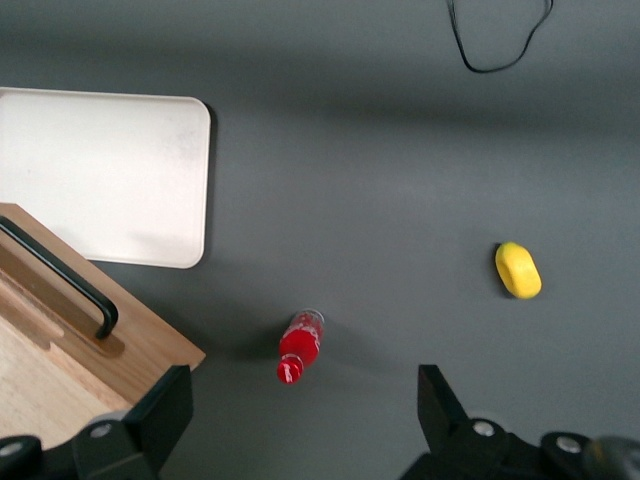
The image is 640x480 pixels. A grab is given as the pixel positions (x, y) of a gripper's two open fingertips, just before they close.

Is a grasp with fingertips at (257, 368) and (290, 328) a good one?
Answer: No

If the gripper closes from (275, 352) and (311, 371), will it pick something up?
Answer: Yes

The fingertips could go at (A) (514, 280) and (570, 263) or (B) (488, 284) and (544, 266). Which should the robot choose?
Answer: B

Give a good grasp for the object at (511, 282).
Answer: [[490, 271], [540, 271]]

